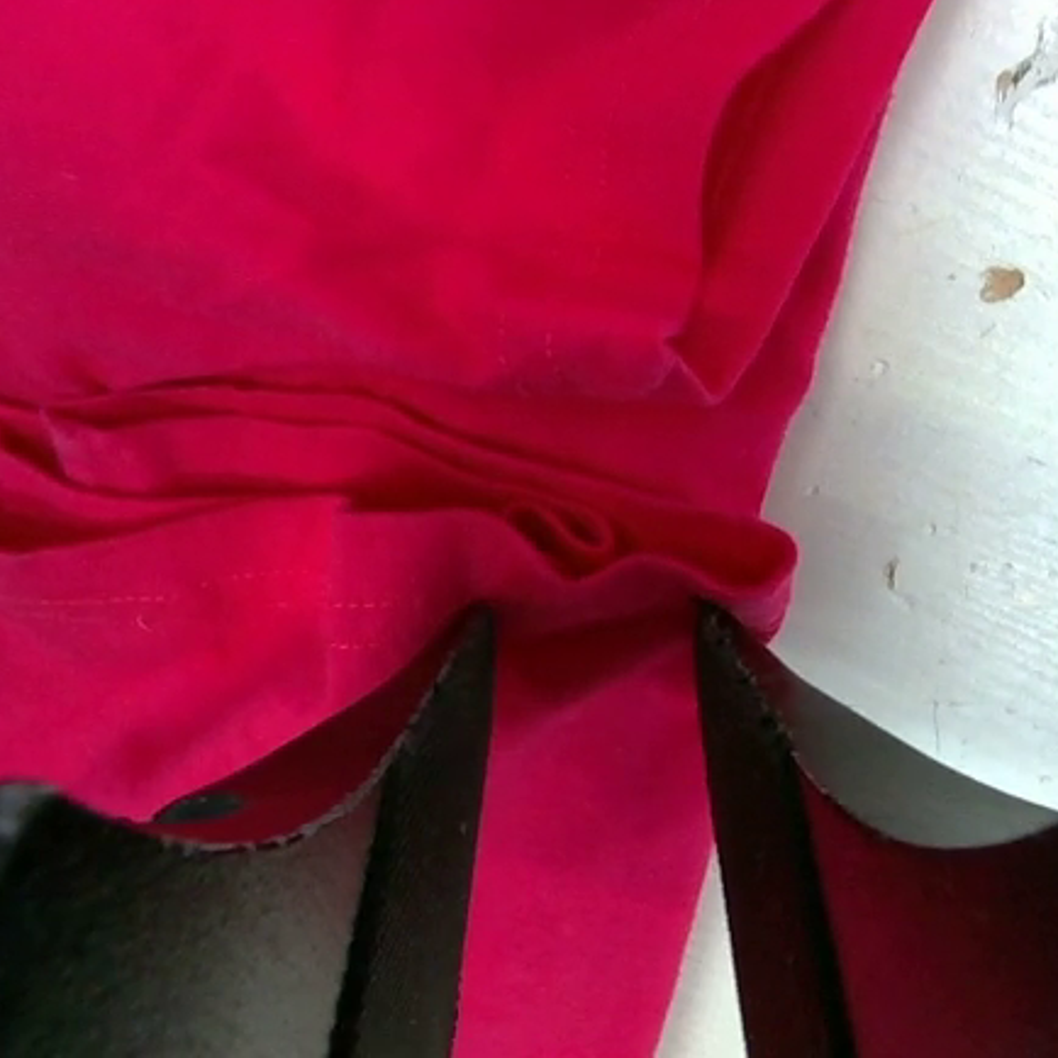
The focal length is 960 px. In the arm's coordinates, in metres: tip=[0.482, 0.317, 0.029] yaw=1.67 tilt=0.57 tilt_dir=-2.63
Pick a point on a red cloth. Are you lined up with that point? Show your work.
Red cloth: pixel (310, 271)
Spot straight below the gripper: (595, 603)
Gap right in the image ≈ -0.033 m
Gap up in the image ≈ 0.053 m
Image right, in the arm's axes = (cos(yaw), sin(yaw)) = (cos(1.67), sin(1.67)) = (-0.099, 0.995)
Image up, in the arm's axes = (-sin(yaw), cos(yaw)) = (-0.995, -0.099)
Move = gap right × image right + gap up × image up = -0.033 × (-0.099, 0.995) + 0.053 × (-0.995, -0.099) = (-0.049, -0.038) m
Goal = tip + move = (0.482, 0.317) + (-0.049, -0.038) = (0.433, 0.279) m
Distance to move = √((-0.049)² + (-0.038)²) = 0.062 m
Lined up (within 0.02 m)? 0.062 ≥ 0.02, so no
